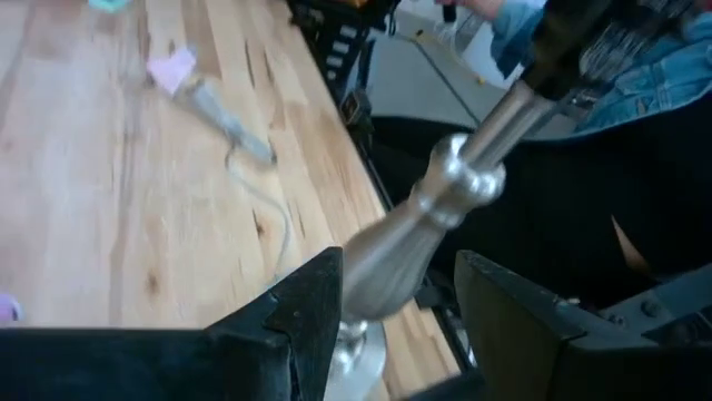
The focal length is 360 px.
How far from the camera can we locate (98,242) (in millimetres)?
315

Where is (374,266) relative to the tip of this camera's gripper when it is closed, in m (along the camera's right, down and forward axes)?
(-0.001, 0.020, 0.112)

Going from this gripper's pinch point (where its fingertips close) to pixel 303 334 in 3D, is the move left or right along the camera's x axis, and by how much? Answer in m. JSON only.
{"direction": "left", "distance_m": 0.020}

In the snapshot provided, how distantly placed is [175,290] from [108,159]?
0.164 m

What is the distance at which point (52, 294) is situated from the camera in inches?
10.86

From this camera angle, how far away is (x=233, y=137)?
17.98 inches

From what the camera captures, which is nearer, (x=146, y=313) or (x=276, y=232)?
(x=146, y=313)

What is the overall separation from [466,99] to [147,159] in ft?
9.421

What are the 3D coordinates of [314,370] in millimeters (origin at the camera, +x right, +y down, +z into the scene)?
(-9, 34, 74)

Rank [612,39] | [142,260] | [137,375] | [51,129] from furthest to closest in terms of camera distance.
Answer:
[51,129] → [142,260] → [612,39] → [137,375]

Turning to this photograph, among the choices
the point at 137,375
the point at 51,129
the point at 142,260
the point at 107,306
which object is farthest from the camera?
the point at 51,129

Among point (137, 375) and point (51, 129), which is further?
point (51, 129)

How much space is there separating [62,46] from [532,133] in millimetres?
551

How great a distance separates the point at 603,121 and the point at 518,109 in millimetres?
516

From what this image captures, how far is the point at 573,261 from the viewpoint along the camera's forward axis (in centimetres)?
55.5

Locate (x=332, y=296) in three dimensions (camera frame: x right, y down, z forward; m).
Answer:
(-0.007, 0.023, 0.088)

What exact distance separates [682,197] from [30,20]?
88.4cm

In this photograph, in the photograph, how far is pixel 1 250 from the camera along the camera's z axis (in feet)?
0.919

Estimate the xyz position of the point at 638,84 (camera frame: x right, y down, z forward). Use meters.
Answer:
(0.410, -0.176, 0.523)

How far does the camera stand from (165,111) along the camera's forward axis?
1.465 feet

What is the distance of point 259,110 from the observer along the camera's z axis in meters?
0.532

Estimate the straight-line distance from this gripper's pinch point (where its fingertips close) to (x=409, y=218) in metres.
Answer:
0.093

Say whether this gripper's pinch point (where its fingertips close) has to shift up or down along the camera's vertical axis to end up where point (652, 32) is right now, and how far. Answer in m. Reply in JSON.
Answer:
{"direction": "up", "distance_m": 0.075}

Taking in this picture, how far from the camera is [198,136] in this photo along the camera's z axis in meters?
0.446

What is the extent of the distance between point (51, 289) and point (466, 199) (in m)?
0.318

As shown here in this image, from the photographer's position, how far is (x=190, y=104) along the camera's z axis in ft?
1.538

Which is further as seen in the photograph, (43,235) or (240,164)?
(240,164)
